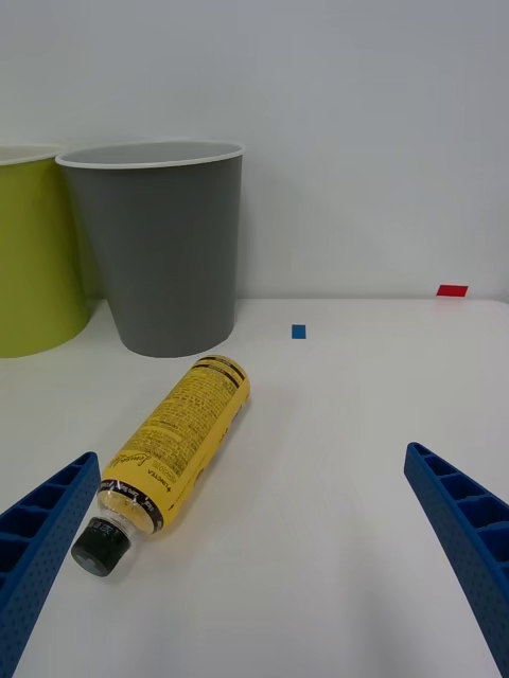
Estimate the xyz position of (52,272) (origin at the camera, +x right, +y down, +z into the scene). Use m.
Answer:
(-0.239, -0.084, 0.503)

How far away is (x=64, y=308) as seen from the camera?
537 mm

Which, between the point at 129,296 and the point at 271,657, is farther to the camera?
the point at 129,296

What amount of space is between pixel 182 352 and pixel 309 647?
1.121ft

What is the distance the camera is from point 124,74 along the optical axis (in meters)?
0.514

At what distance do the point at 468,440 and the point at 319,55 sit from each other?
464 millimetres

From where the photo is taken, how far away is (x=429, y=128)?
0.528m

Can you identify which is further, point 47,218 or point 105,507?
point 47,218

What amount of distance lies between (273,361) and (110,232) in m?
0.233

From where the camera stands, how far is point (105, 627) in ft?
0.845

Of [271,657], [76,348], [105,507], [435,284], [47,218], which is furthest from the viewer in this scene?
[435,284]

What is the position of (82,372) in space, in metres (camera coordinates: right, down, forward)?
(-0.199, 0.036, 0.495)

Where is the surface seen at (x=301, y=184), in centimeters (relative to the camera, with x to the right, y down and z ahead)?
(7.1, -21.7, 57.3)

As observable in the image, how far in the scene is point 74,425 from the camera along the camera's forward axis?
416mm

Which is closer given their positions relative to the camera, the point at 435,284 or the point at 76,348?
the point at 76,348

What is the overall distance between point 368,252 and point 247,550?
46.2 cm

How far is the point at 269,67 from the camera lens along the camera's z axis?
502 mm

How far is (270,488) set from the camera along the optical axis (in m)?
0.347

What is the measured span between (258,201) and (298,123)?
11.2 cm

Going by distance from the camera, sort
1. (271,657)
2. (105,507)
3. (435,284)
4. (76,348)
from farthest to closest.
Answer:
1. (435,284)
2. (76,348)
3. (105,507)
4. (271,657)

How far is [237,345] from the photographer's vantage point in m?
0.539

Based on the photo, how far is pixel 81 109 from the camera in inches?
21.13

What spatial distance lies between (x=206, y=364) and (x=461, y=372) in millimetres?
301
